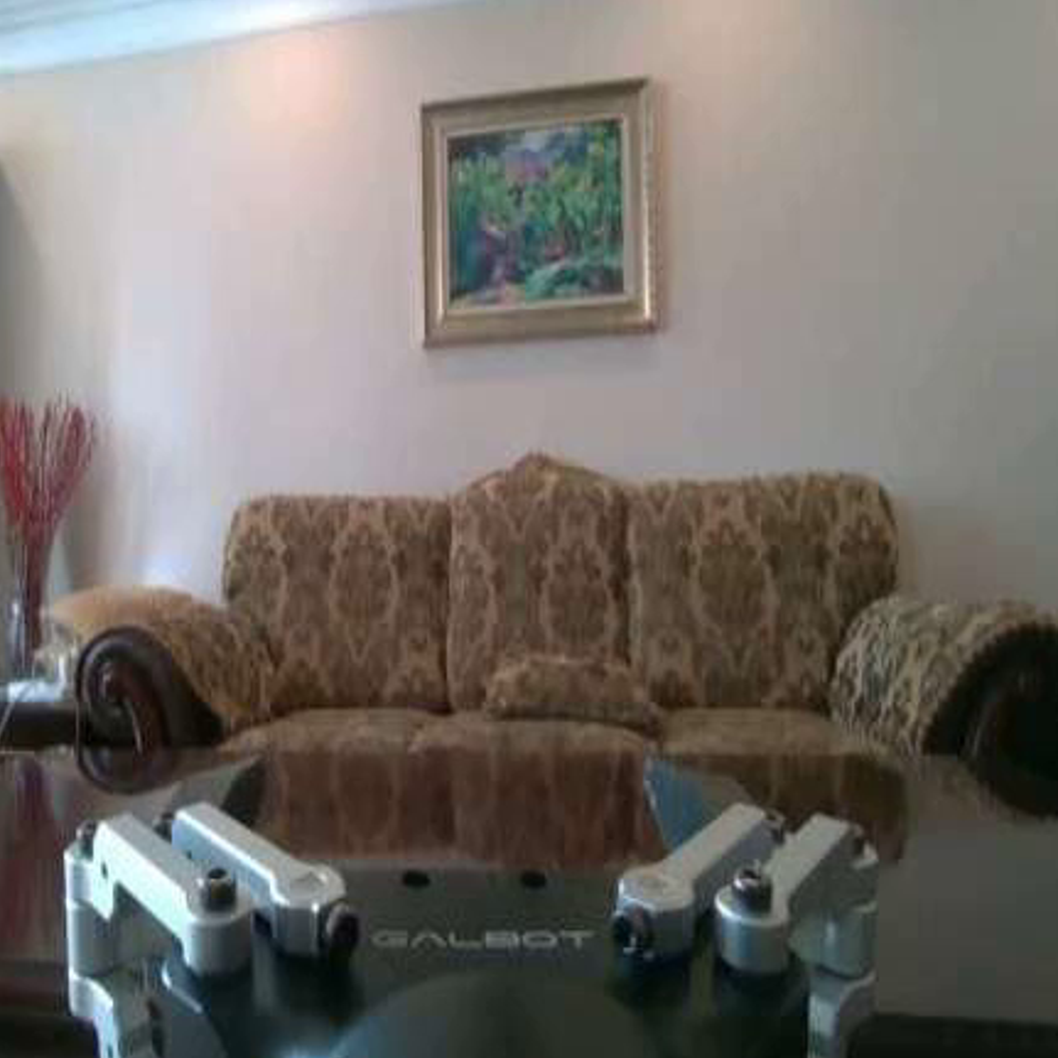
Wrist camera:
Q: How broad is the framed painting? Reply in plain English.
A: The framed painting is approximately 0.79 meters in width.
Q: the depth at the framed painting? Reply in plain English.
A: The framed painting sits 2.78 meters from the camera.
